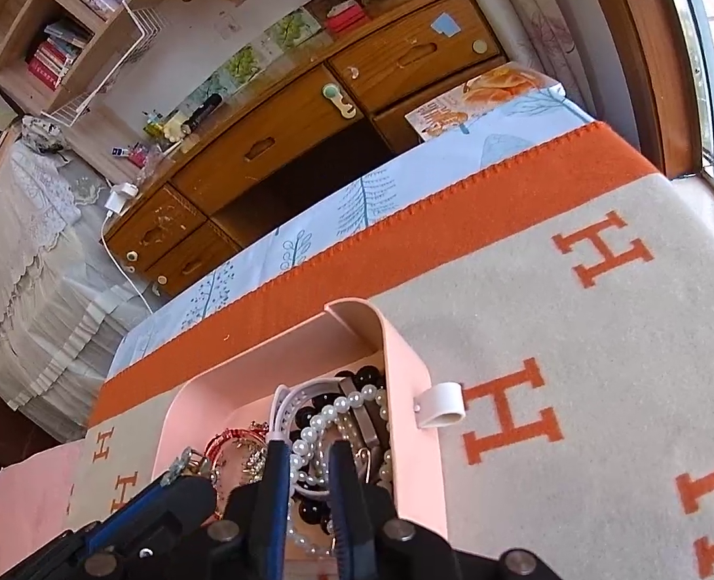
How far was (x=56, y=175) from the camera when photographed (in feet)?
3.328

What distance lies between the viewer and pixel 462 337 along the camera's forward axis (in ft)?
0.701

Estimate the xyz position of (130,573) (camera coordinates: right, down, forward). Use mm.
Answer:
(-45, 56, 56)

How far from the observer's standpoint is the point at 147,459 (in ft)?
1.021

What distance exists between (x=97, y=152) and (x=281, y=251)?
3.821 feet

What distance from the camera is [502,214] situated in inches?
9.95

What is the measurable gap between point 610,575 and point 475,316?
150 mm

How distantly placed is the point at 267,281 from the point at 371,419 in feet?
0.752

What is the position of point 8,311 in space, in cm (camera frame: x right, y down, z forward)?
(-145.9, 3.0, 121.9)

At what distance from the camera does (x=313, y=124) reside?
83.8 centimetres

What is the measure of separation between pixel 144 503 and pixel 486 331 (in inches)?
7.21

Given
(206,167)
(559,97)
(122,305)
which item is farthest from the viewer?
(122,305)

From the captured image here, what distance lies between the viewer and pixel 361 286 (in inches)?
11.40

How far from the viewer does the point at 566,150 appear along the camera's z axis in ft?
0.835

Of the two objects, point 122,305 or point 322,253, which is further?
point 122,305

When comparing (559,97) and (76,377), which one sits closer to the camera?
(559,97)

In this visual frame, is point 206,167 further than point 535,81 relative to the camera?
Yes

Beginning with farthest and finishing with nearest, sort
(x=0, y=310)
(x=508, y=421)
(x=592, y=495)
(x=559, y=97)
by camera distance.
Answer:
(x=0, y=310) > (x=559, y=97) > (x=508, y=421) > (x=592, y=495)

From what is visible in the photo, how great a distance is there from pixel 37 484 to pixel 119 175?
3.459 ft

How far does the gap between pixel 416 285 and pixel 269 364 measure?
107mm

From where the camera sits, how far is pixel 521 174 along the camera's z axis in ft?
0.876

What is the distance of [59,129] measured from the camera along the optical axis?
3.126 ft

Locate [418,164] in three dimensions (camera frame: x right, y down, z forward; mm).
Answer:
(59, -117, 356)
